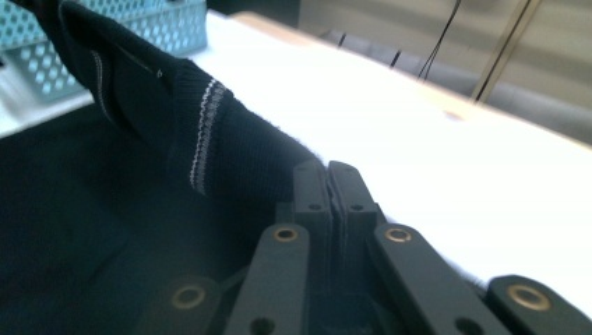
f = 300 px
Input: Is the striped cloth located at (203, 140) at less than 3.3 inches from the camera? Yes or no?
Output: no
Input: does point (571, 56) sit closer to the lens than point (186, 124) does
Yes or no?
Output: no
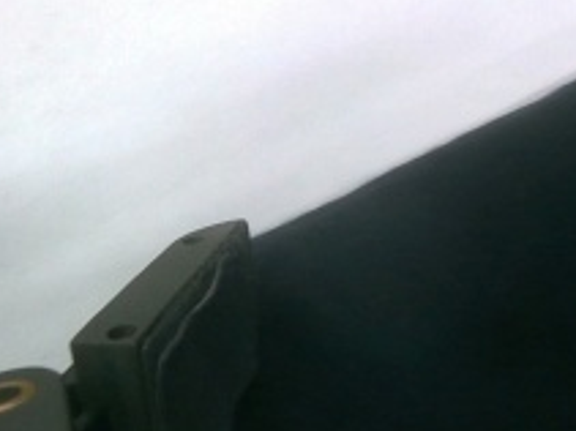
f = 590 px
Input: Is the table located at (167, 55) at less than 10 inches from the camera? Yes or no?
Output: yes
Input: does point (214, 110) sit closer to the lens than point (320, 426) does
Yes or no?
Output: no
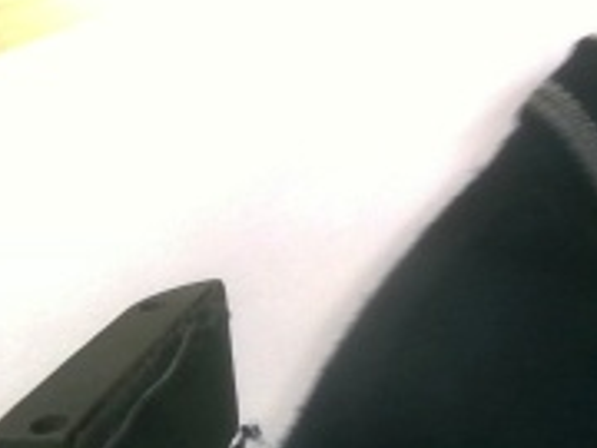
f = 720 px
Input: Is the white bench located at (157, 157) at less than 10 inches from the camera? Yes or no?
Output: yes
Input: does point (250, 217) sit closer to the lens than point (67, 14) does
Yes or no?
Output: yes
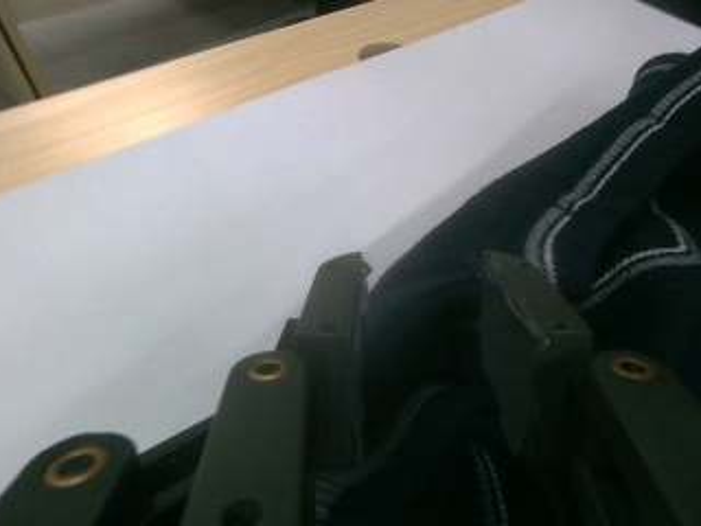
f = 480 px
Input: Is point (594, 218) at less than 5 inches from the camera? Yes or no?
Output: no
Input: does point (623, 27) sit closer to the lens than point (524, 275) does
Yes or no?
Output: no
